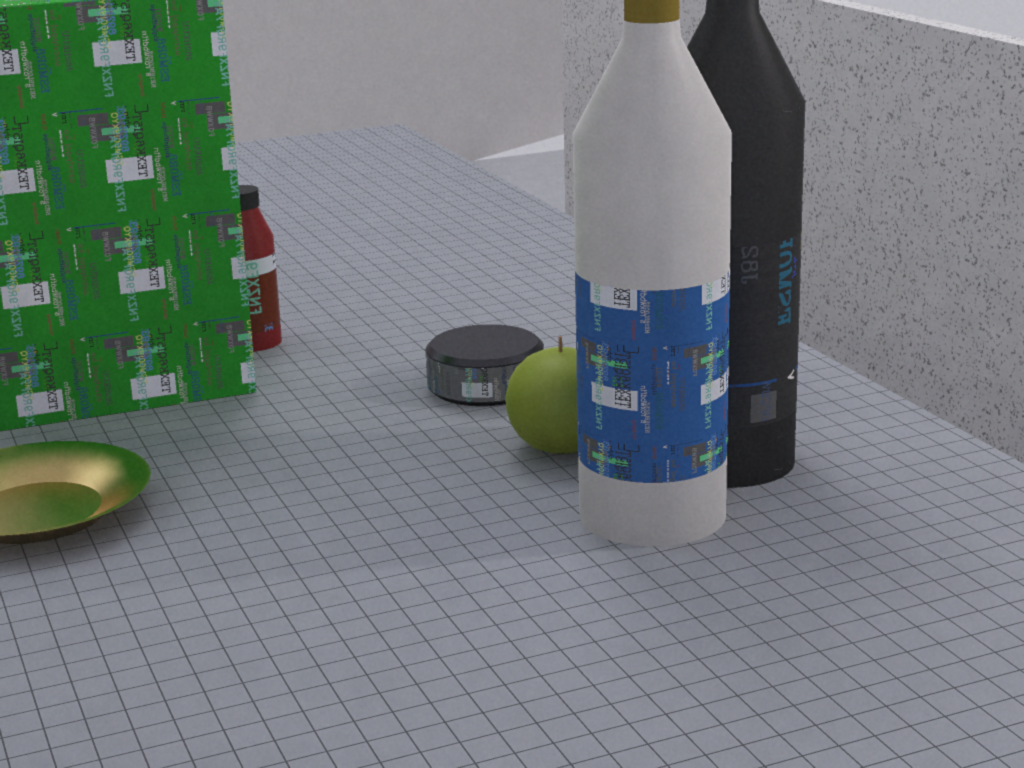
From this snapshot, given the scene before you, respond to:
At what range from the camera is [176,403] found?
1239mm

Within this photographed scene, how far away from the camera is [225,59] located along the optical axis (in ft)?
3.846

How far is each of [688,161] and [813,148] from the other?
0.789 m

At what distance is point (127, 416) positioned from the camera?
1.221 metres

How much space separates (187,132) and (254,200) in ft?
0.468

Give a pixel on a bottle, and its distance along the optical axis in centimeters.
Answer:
[652,290], 94.8 centimeters

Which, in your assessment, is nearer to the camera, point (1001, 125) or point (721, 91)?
point (721, 91)

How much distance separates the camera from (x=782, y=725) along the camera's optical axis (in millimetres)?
818

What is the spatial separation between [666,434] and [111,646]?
0.324 meters

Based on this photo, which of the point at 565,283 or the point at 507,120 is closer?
the point at 565,283

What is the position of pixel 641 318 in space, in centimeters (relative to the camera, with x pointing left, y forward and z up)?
(-7.1, 95.4, 3.6)

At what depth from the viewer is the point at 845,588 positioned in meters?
0.946

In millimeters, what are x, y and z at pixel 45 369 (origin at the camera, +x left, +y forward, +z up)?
(322, 1198, 10)

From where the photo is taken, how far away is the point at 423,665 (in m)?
0.881

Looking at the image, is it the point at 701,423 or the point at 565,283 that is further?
the point at 565,283

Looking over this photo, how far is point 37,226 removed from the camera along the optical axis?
3.820 ft

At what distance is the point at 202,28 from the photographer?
1.160m

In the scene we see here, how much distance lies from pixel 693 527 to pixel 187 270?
42.3 centimetres
